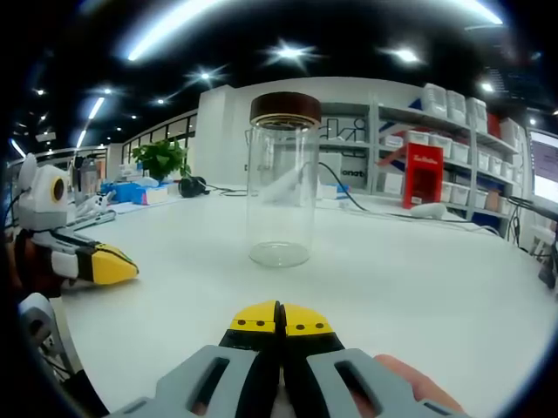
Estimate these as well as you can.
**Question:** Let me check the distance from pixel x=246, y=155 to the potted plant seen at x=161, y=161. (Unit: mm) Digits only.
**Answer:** 2430

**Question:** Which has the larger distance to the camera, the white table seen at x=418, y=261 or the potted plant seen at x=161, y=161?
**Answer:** potted plant

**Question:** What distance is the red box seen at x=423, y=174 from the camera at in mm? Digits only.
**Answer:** 556

